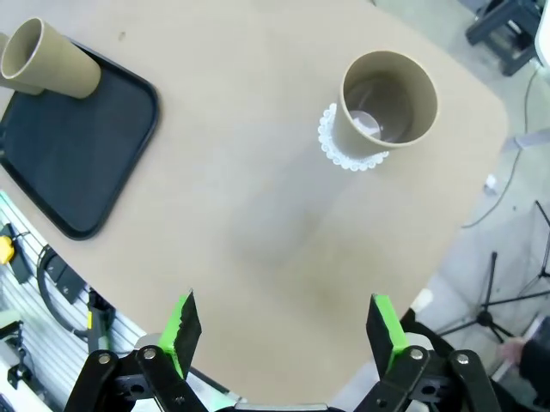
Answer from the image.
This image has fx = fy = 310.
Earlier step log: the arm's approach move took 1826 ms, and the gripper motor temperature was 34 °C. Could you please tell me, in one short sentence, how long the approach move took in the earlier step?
The approach move took 1826 ms.

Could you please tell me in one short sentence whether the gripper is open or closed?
The gripper is open.

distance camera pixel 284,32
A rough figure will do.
0.38 m.

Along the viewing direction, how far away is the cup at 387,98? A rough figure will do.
0.32 m.

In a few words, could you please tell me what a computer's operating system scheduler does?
Decides which process runs when

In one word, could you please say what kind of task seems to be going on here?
Tidying

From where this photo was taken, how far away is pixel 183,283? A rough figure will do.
0.41 m.

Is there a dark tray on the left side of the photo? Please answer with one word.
Yes

